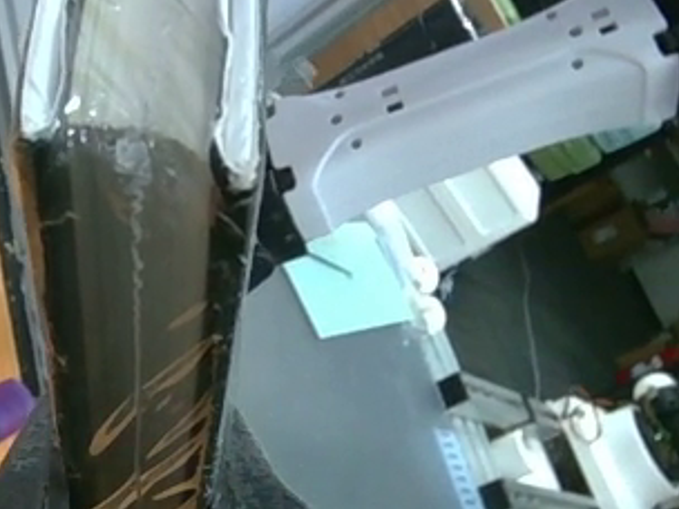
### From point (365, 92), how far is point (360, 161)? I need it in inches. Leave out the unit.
1.5

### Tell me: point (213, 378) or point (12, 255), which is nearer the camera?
point (213, 378)

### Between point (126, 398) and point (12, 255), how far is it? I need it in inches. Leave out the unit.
19.3

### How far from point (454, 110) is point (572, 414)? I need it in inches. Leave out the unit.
28.7

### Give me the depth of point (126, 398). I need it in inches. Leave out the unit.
3.0

